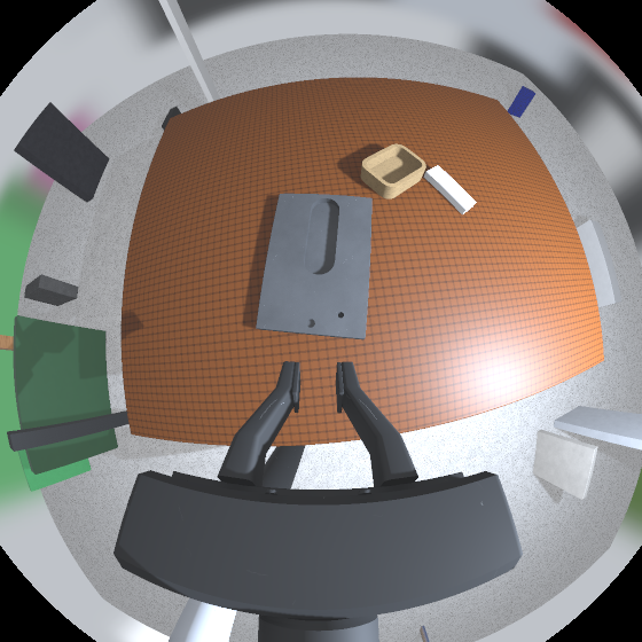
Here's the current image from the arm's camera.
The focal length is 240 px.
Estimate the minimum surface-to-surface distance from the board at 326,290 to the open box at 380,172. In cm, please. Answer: 2.6
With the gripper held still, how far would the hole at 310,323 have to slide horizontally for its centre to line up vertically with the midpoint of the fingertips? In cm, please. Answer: 5.6
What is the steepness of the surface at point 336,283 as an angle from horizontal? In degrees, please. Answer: 0
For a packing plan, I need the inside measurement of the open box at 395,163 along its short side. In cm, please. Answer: 6.2
